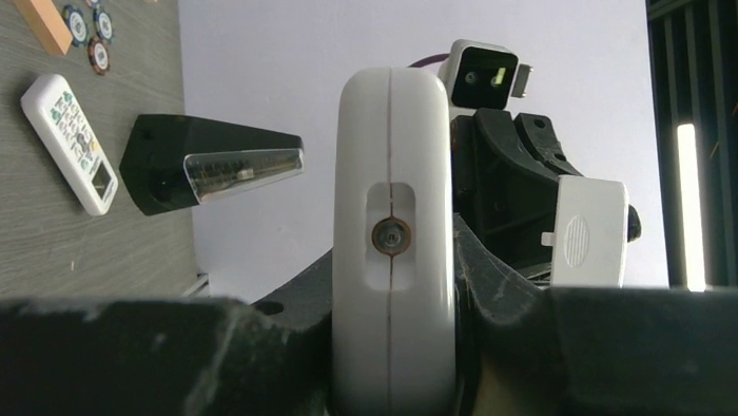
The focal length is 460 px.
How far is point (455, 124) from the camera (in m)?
0.282
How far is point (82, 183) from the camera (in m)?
0.398
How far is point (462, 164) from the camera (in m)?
0.268
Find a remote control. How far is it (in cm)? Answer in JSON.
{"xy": [52, 107], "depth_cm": 35.9}
